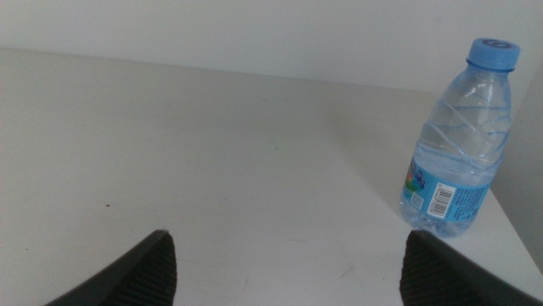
Which sits in front relative to the camera, point (x=537, y=257) or point (x=502, y=104)?
=> Point (x=502, y=104).
What is the distance between the camera and point (x=277, y=50)?
=> 23.6 inches.
Taking 30 inches as the threshold, is point (x=420, y=191) beyond it from the camera? True or false?
=> False.
Which is at less depth: point (x=237, y=56) or point (x=349, y=237)?
=> Point (x=349, y=237).
how far is point (x=349, y=237) from point (x=537, y=257) in real life
=> 14.7 inches.
For this image, determine the depth of point (x=343, y=48).
=> 23.3 inches.
